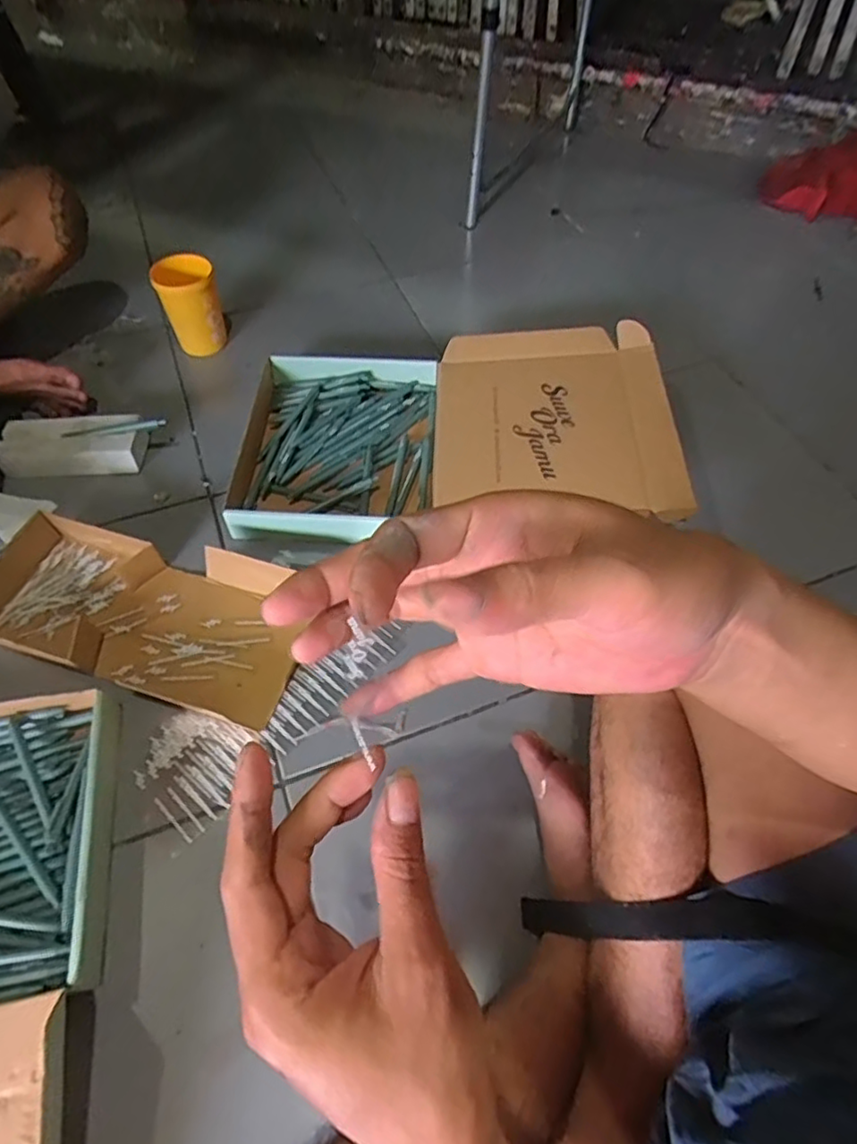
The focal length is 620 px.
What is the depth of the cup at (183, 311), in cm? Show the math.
Edges: (170, 254), (217, 353)
Real size: about 16.8 cm
Apparent size = sqrt((217 - 170)^2 + (353 - 254)^2) = 110 px
Distance = focal length * real size / apparent size = 620 * 16.8 / 110 = 94.7 cm
